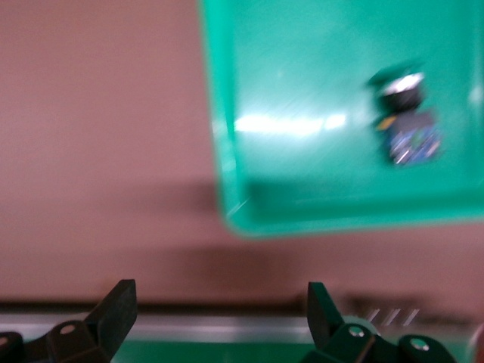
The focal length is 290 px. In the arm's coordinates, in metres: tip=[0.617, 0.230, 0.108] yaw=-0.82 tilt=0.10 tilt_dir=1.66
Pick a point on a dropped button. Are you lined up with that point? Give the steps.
Dropped button: pixel (405, 125)
Where the gripper would land: (240, 239)
Gap right in the image ≈ 0.135 m
Gap up in the image ≈ 0.099 m
Image right, in the arm's axes = (cos(yaw), sin(yaw)) = (cos(-0.82), sin(-0.82)) = (0.682, -0.731)
Image up, in the arm's axes = (-sin(yaw), cos(yaw)) = (0.731, 0.682)
Move = gap right × image right + gap up × image up = 0.135 × (0.682, -0.731) + 0.099 × (0.731, 0.682) = (0.164, -0.031) m
Goal = tip + move = (0.617, 0.230) + (0.164, -0.031) = (0.781, 0.199) m
Length of the move = √(0.164² + (-0.031)²) = 0.167 m
Lined up (within 0.02 m)? 0.167 ≥ 0.02, so no
